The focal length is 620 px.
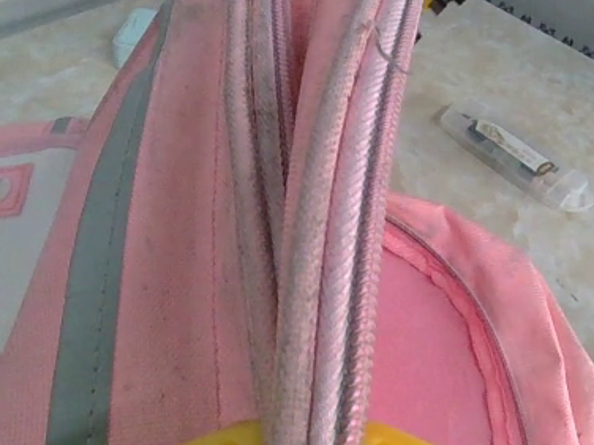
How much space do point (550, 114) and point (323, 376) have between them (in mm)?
578

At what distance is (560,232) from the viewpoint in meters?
0.48

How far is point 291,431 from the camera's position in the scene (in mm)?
66

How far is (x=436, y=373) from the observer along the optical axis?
0.959ft

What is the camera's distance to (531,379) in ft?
0.92

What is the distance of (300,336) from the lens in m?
0.07

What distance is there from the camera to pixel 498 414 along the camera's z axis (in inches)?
11.16

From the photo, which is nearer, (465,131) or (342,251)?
(342,251)

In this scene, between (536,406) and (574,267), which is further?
(574,267)

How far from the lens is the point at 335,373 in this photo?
69 millimetres

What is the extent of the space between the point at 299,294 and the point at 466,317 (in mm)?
246

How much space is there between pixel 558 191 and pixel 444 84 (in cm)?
15.7

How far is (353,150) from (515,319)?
0.778 ft

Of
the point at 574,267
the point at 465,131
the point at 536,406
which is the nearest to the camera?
the point at 536,406

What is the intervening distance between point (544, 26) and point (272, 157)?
77.7cm

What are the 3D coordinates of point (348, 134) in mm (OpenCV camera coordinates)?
(7, -11, 80)

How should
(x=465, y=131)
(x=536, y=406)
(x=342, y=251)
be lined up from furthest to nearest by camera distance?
(x=465, y=131), (x=536, y=406), (x=342, y=251)

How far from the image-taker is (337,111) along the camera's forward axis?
0.269 feet

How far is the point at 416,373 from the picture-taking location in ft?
0.95

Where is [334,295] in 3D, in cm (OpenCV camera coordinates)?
(0.4, 0.9, 7.2)

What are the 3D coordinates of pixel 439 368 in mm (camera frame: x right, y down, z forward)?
(68, 69, 294)

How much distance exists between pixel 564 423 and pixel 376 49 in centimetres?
23.8

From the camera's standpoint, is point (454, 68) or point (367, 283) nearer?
point (367, 283)
